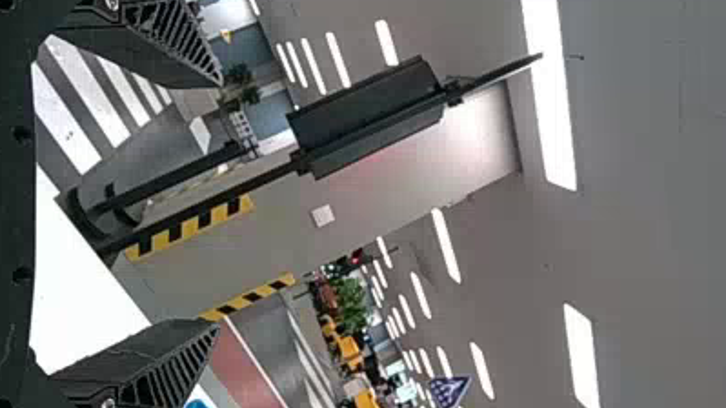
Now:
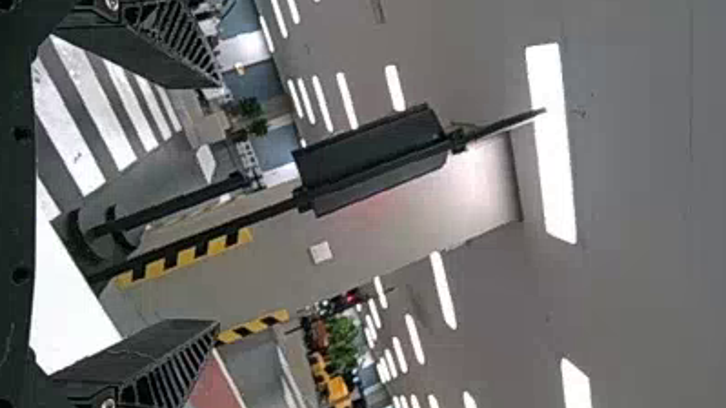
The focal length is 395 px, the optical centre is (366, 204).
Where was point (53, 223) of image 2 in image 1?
[56, 199]
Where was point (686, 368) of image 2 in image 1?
[685, 304]
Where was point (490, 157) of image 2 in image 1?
[487, 108]
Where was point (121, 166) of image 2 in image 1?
[114, 143]
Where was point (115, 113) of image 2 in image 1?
[104, 91]
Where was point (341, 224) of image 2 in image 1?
[341, 186]
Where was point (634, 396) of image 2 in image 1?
[634, 334]
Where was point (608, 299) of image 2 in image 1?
[609, 243]
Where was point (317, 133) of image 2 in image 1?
[310, 97]
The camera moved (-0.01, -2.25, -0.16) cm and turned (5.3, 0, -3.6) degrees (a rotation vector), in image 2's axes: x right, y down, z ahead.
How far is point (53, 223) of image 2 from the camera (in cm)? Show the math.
Match in image 1: (56, 199)
Lens distortion: small
Corrected for the turn = (56, 199) rotated by (-5.3, 0, 3.6) degrees = (56, 216)
Disparity in y = 216 - 223 = -7 px, too small to triangulate
Estimated depth ≈ 188.4 cm
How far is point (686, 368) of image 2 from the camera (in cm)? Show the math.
Match in image 1: (685, 304)
Lens distortion: small
Corrected for the turn = (685, 304) rotated by (-5.3, 0, 3.6) degrees = (687, 365)
Disparity in y = 365 - 368 = -3 px, too small to triangulate
Estimated depth ≈ 201.7 cm
